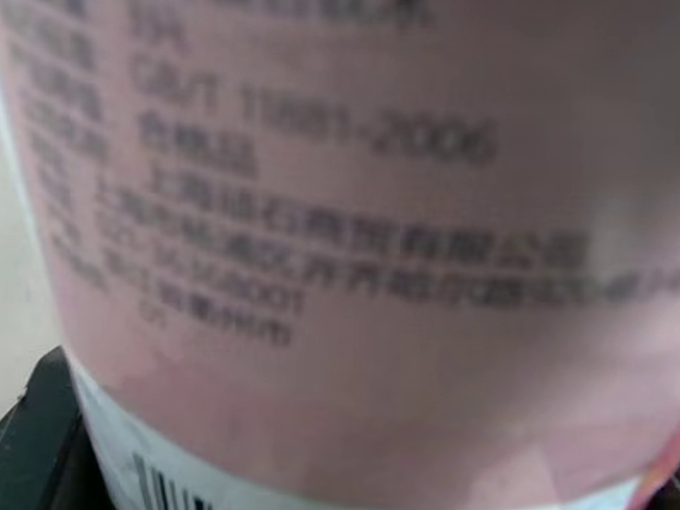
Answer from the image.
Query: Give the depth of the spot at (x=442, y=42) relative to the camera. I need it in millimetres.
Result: approx. 36 millimetres
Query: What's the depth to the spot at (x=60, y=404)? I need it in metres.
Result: approx. 0.066 metres
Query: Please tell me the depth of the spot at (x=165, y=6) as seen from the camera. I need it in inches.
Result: approx. 1.5 inches
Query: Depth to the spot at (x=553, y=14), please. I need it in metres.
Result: approx. 0.036 metres
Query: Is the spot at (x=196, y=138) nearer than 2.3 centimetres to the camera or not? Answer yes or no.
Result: no
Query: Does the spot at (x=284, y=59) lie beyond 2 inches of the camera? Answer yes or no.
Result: no
